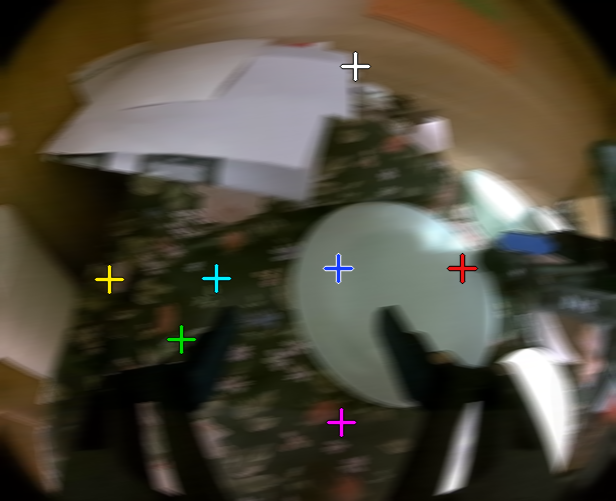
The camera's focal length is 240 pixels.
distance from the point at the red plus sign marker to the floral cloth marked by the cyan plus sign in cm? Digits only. 22.8
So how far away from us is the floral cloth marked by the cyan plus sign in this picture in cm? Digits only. 17.4
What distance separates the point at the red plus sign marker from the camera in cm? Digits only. 19.9
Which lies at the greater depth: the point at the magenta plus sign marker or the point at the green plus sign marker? point at the green plus sign marker
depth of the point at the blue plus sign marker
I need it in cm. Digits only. 19.1
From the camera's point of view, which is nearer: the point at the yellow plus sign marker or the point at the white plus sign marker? point at the yellow plus sign marker
